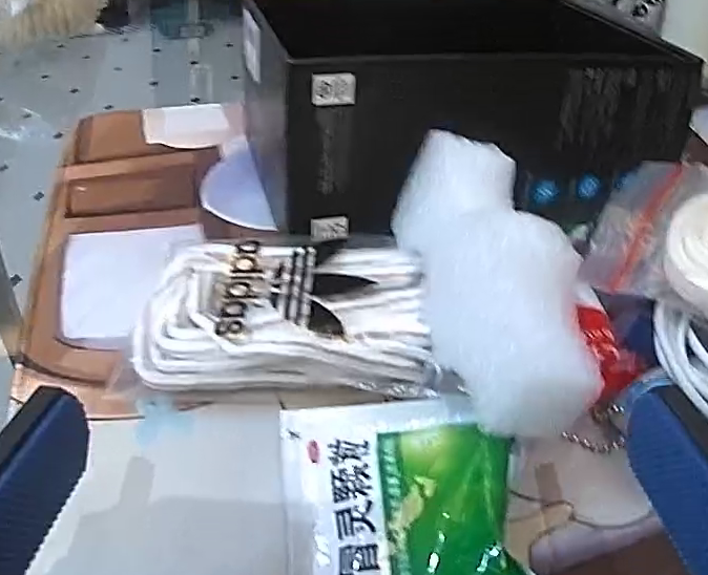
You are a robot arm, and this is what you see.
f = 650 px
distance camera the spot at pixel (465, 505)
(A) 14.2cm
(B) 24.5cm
A
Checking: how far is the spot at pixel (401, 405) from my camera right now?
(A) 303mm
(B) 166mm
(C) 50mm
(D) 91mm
B
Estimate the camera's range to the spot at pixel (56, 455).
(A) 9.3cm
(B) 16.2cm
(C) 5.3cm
A
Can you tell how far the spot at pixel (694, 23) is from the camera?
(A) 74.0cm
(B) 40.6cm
B
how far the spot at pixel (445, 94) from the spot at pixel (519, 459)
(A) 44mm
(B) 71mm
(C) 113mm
C
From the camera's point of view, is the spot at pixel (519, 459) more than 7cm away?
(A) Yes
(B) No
A
